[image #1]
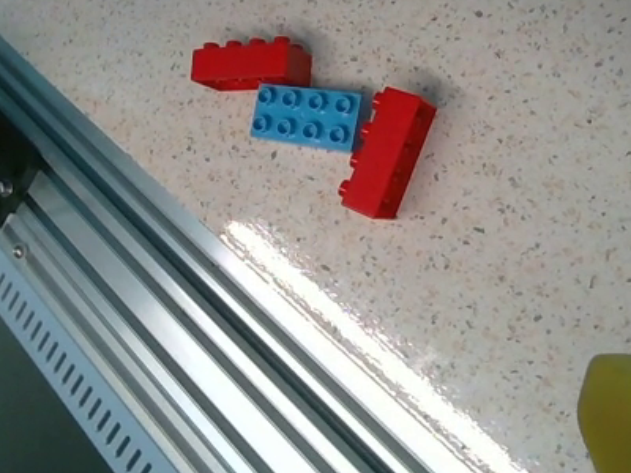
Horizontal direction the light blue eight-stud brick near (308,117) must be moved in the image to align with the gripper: left.
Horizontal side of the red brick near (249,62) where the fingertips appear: right
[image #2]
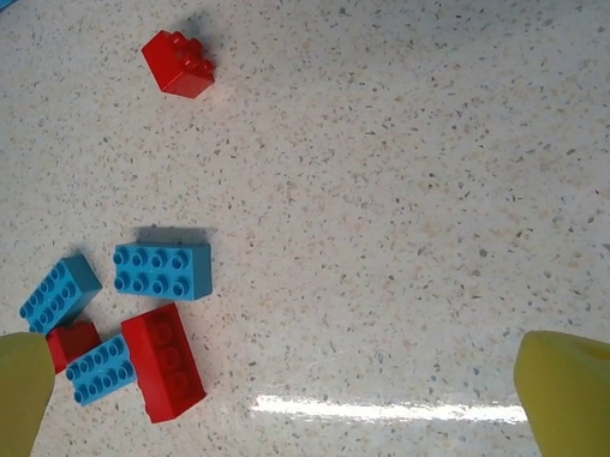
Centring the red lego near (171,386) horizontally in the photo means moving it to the right.
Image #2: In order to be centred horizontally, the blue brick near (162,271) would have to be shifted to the right.
